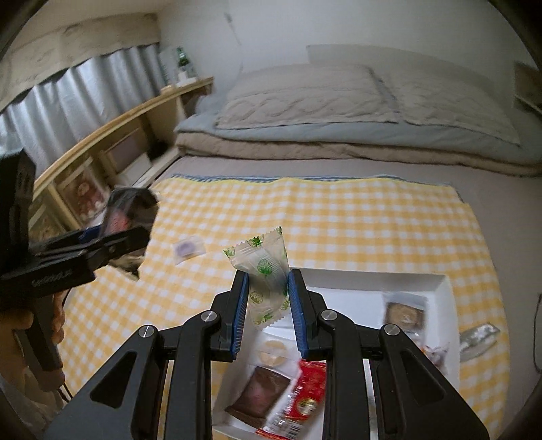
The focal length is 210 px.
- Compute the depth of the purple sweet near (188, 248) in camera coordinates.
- 44.1 centimetres
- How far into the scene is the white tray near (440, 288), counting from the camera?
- 24.3 centimetres
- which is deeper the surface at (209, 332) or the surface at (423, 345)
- the surface at (423, 345)
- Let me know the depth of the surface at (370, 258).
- 34.2 centimetres
